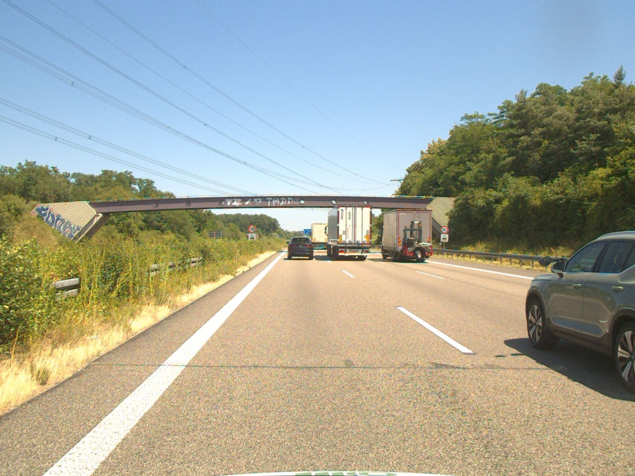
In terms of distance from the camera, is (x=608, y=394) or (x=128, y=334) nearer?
(x=608, y=394)

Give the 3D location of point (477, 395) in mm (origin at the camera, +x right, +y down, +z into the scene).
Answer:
(1615, 1514, 6496)

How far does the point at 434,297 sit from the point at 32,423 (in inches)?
518

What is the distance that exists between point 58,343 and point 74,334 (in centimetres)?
56

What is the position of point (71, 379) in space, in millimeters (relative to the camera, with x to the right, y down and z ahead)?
(-2668, 1465, 6942)

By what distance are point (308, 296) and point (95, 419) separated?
1192 centimetres

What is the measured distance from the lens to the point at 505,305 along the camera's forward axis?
1515cm

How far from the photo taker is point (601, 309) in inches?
295

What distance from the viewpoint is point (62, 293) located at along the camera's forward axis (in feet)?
33.0

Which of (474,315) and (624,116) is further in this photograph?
(624,116)

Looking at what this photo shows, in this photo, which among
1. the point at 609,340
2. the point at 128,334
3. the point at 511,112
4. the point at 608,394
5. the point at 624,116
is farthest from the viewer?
the point at 511,112

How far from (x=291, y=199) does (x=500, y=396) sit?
73.5 metres

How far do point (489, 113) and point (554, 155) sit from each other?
94.6 ft

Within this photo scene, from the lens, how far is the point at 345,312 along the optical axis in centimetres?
1341

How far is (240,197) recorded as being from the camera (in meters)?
79.3

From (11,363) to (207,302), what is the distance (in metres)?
7.93

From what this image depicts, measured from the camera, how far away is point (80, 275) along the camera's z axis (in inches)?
461

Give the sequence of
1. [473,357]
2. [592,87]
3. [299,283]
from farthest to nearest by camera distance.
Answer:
1. [592,87]
2. [299,283]
3. [473,357]

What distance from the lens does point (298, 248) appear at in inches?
1866

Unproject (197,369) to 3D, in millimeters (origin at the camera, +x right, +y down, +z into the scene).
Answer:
(-1417, 1478, 7545)

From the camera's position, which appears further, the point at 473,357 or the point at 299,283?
the point at 299,283

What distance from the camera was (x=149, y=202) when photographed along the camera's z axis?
7901 cm

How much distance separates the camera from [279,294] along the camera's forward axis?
17.7 meters
